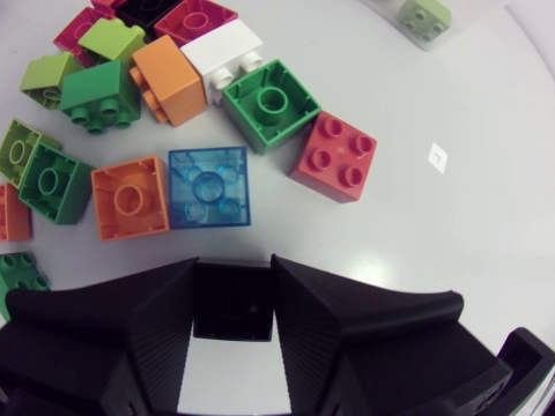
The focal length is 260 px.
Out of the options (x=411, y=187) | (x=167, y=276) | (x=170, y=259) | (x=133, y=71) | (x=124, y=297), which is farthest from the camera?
(x=411, y=187)

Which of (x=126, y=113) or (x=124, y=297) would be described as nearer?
(x=124, y=297)

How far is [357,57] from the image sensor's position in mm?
141

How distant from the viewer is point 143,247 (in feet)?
0.373

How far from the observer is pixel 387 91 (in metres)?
0.142

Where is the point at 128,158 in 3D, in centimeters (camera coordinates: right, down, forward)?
(-7.3, -2.4, 11.4)

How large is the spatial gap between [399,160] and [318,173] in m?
0.063

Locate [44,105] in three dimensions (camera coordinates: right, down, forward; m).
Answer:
(-0.135, -0.060, 0.100)

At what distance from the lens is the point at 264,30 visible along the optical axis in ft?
0.432

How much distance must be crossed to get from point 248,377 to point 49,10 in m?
0.305

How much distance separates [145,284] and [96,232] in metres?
0.077

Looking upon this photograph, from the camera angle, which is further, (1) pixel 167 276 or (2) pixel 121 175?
(2) pixel 121 175

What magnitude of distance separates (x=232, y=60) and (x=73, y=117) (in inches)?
2.99

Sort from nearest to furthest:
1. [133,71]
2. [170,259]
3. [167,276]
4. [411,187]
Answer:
[167,276] → [133,71] → [170,259] → [411,187]

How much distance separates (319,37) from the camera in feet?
0.450

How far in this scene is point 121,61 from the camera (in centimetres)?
8.9

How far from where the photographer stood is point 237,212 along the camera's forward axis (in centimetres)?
10.1

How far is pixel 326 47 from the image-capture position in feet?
0.451

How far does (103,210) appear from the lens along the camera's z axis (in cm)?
9.3

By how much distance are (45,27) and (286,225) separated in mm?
233

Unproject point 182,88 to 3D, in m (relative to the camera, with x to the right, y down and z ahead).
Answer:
(-0.036, -0.047, 0.091)

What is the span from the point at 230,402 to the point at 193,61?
17.2 cm

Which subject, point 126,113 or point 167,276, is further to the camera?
point 126,113
